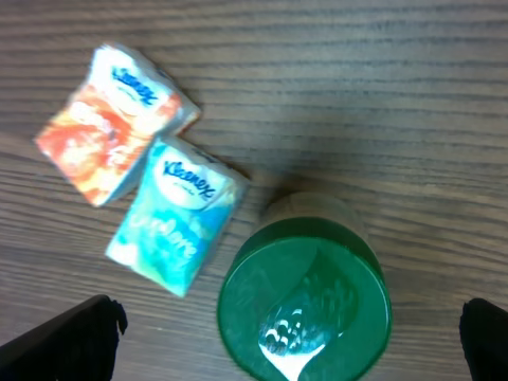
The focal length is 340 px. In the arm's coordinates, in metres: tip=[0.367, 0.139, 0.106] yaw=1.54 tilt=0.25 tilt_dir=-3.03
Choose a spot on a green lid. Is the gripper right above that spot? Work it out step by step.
Green lid: pixel (306, 313)
Going straight down, the gripper lands at: (300, 273)
Offset right in the image ≈ 0.002 m
Offset up in the image ≈ -0.015 m
Image right, in the arm's axes = (cos(yaw), sin(yaw)) = (cos(1.54), sin(1.54)) = (0.031, 1.000)
Image up, in the arm's axes = (-sin(yaw), cos(yaw)) = (-1.000, 0.031)
Move = offset right · image right + offset up · image up = 0.002 · (0.031, 1.000) + (-0.015) · (-1.000, 0.031) = (0.015, 0.002) m
Target = tip + move = (0.367, 0.139) + (0.015, 0.002) = (0.382, 0.141) m
Distance to move = √(0.015² + 0.002²) = 0.015 m
Lined up (within 0.02 m)? 0.015 < 0.02, so yes
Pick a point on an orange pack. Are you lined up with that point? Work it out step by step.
Orange pack: pixel (127, 107)
Going straight down, the gripper lands at: (300, 273)
Offset right in the image ≈ -0.089 m
Offset up in the image ≈ 0.060 m
Image right, in the arm's axes = (cos(yaw), sin(yaw)) = (cos(1.54), sin(1.54)) = (0.031, 1.000)
Image up, in the arm's axes = (-sin(yaw), cos(yaw)) = (-1.000, 0.031)
Move = offset right · image right + offset up · image up = -0.089 · (0.031, 1.000) + 0.060 · (-1.000, 0.031) = (-0.063, -0.087) m
Target = tip + move = (0.367, 0.139) + (-0.063, -0.087) = (0.304, 0.052) m
Distance to move = √((-0.063)² + (-0.087)²) = 0.107 m
Lined up (within 0.02 m)? 0.107 ≥ 0.02, so no
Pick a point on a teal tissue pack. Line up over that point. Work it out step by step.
Teal tissue pack: pixel (191, 191)
Going straight down, the gripper lands at: (300, 273)
Offset right in the image ≈ -0.058 m
Offset up in the image ≈ 0.018 m
Image right, in the arm's axes = (cos(yaw), sin(yaw)) = (cos(1.54), sin(1.54)) = (0.031, 1.000)
Image up, in the arm's axes = (-sin(yaw), cos(yaw)) = (-1.000, 0.031)
Move = offset right · image right + offset up · image up = -0.058 · (0.031, 1.000) + 0.018 · (-1.000, 0.031) = (-0.020, -0.057) m
Target = tip + move = (0.367, 0.139) + (-0.020, -0.057) = (0.347, 0.082) m
Distance to move = √((-0.020)² + (-0.057)²) = 0.060 m
Already lined up (within 0.02 m)? 0.060 ≥ 0.02, so no
